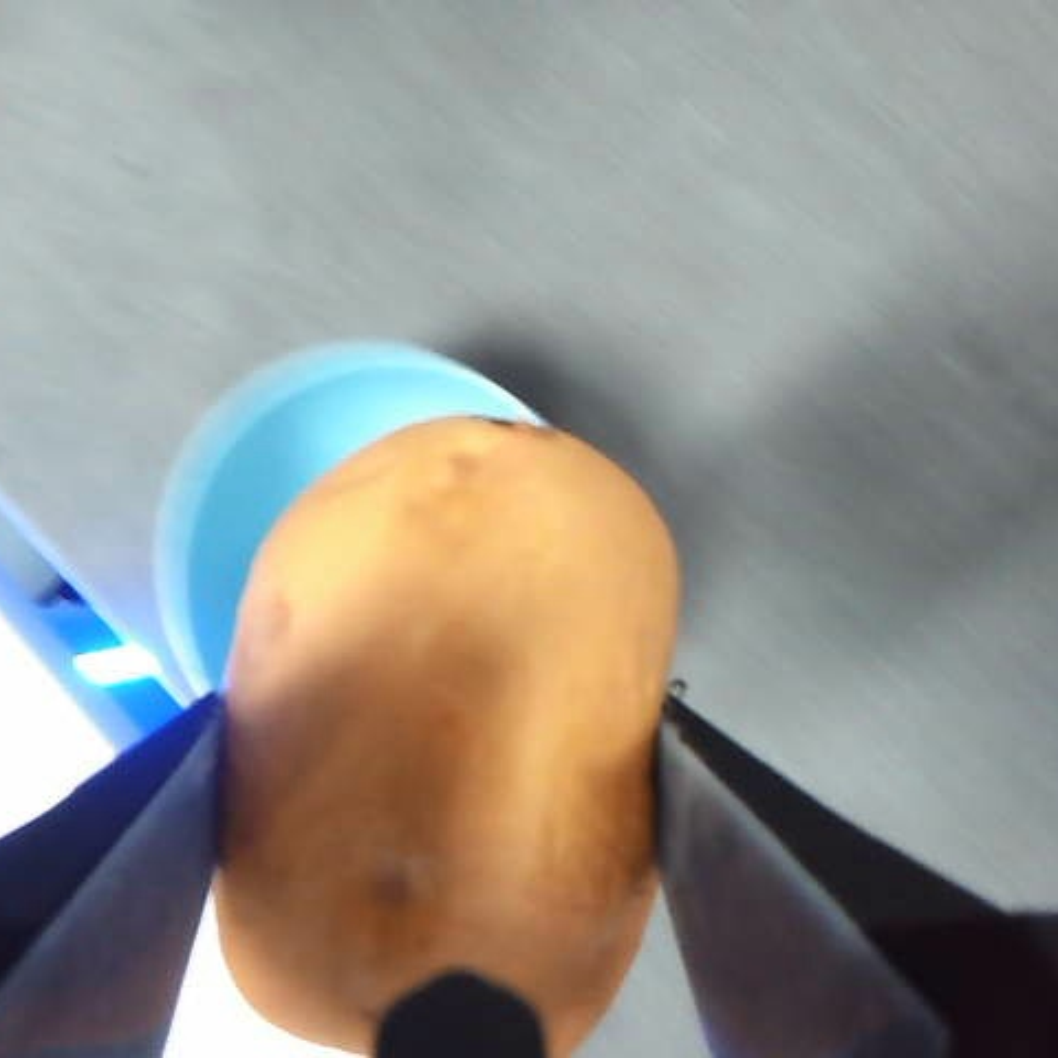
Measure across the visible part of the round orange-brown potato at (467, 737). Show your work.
True span ~ 5.1 cm
Edges: (230, 721), (654, 751)
Span in pixels = sqrt((654 - 230)**2 + (751 - 721)**2) = 425 px
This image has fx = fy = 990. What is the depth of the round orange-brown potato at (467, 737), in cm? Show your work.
Distance = focal length * true span / span in pixels = 990 * 5.1 / 425 = 11.9 cm
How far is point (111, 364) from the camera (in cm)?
33.4
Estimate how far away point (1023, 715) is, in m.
0.295
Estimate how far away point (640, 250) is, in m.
0.305
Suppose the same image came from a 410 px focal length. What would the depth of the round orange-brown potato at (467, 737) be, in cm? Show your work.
Distance = focal length * true span / span in pixels = 410 * 5.1 / 425 = 4.9 cm
